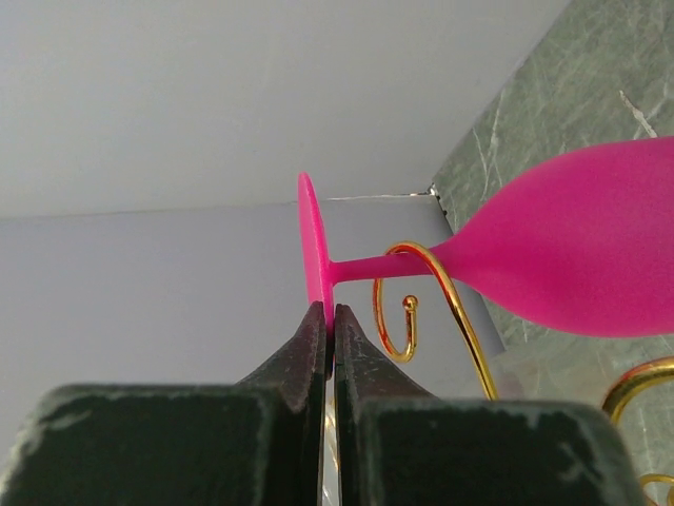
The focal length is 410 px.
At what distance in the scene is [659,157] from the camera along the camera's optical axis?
13.9 cm

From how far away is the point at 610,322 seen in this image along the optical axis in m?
0.143

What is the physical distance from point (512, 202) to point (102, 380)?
43.4 centimetres

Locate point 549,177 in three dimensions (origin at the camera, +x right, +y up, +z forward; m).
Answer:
(0.077, 0.028, 0.148)

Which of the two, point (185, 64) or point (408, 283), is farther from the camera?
point (408, 283)

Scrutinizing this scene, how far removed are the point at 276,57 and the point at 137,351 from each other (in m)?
0.339

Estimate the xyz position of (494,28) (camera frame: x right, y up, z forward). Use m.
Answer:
(0.171, 0.244, 0.440)

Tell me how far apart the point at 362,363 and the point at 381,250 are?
1.757ft

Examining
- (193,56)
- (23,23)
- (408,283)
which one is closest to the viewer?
(23,23)

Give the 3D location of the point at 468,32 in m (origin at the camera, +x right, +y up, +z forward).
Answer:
(0.141, 0.238, 0.435)

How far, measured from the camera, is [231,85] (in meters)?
0.413

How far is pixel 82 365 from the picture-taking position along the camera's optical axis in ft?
1.386

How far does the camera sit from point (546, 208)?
14.1 centimetres

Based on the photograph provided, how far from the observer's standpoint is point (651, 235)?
13.0 cm

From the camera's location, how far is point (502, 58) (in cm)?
48.0

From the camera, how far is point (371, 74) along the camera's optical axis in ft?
1.476

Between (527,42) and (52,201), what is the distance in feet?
1.899

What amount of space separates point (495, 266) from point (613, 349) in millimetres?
365

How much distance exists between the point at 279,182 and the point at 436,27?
0.270 metres

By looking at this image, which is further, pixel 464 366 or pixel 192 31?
pixel 464 366

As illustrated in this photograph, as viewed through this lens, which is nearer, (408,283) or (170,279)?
(170,279)

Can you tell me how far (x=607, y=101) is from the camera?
0.405 meters

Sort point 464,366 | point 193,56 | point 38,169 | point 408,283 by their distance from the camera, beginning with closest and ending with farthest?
point 193,56 < point 38,169 < point 464,366 < point 408,283
